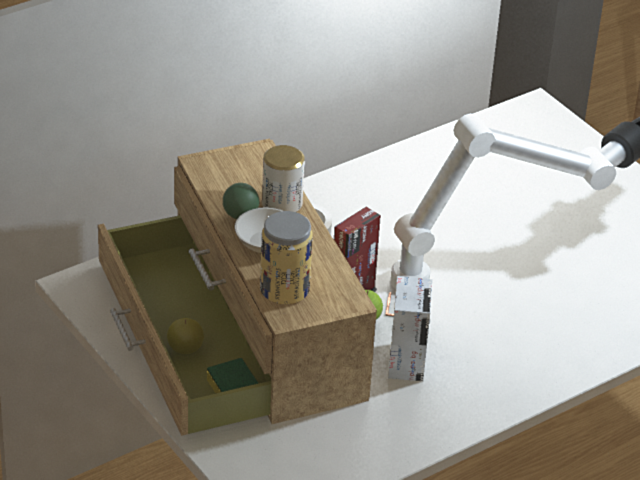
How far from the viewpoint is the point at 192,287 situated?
12.450 ft

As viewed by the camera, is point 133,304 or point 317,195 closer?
point 133,304

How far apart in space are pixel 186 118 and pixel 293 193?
0.51 meters

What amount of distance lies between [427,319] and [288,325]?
0.27m

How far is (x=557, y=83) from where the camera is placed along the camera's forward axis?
16.456ft

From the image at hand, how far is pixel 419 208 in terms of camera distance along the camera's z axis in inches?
147.42

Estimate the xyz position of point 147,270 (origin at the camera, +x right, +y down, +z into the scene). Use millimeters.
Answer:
(-326, 58, 3827)

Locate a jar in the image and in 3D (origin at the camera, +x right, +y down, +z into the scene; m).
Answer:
(286, 257), at (-0.056, 0.029, 3.392)

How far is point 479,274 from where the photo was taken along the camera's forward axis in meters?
3.88

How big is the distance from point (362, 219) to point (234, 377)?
39.2 centimetres

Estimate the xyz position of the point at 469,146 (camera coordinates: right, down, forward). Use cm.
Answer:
(27.0, -16.9, 365.6)

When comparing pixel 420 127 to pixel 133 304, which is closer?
pixel 133 304

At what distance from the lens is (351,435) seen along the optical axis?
138.75 inches

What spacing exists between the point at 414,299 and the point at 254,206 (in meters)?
0.33

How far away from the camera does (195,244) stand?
152.91 inches

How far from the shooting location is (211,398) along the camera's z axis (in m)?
3.46

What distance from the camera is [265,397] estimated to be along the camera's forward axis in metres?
3.51
